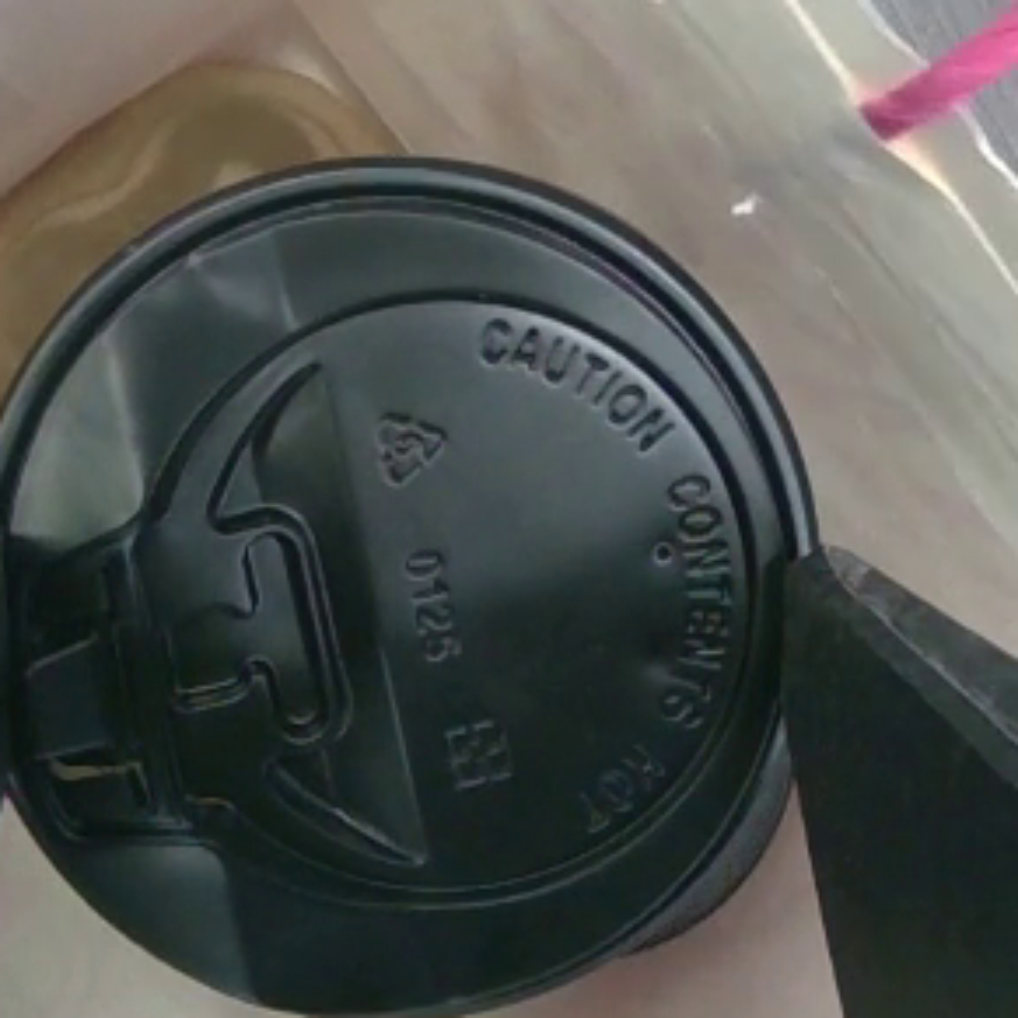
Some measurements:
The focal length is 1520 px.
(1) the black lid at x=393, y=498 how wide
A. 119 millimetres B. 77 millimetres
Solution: B.
